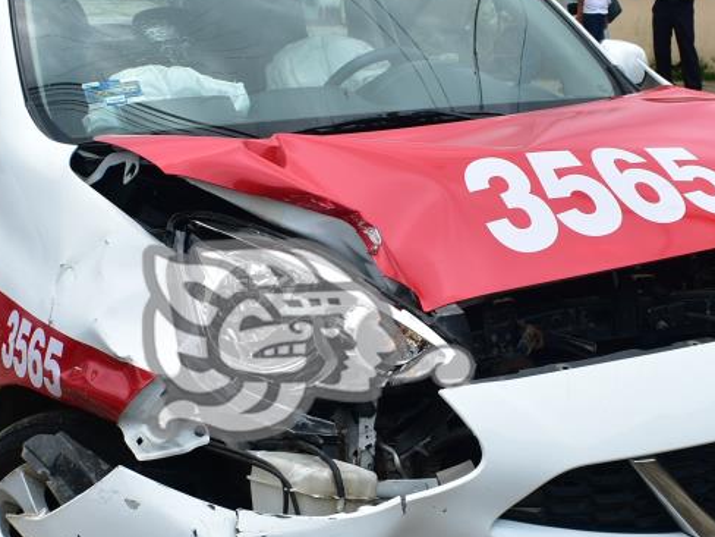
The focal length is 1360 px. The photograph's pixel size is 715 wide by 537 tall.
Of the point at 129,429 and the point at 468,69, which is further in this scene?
the point at 468,69

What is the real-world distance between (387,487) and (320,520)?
0.12 meters

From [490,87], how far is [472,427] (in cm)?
153

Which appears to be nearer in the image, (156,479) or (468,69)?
(156,479)

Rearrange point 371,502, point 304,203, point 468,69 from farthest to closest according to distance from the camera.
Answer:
point 468,69
point 304,203
point 371,502

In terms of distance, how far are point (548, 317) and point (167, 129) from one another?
0.98 metres

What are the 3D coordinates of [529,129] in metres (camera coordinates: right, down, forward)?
(0.36, -0.29, 2.91)

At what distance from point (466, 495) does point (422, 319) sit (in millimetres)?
349

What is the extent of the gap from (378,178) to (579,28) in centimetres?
167

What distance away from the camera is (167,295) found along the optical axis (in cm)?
232

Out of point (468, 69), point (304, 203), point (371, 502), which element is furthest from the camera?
point (468, 69)

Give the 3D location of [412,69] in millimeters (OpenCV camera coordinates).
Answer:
(135, -491, 3416)

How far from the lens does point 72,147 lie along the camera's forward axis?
2802 millimetres

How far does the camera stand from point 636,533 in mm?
2159

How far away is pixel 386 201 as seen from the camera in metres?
2.41

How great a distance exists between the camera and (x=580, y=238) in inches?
93.9

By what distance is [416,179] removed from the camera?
2.48m

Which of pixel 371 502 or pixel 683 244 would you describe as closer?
pixel 371 502

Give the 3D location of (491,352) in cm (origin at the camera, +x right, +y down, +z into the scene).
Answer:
(24, 15, 241)

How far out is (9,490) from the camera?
8.51ft

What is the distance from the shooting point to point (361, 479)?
2.07 m

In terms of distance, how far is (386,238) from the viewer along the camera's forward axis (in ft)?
7.71

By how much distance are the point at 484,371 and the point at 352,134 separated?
81 centimetres
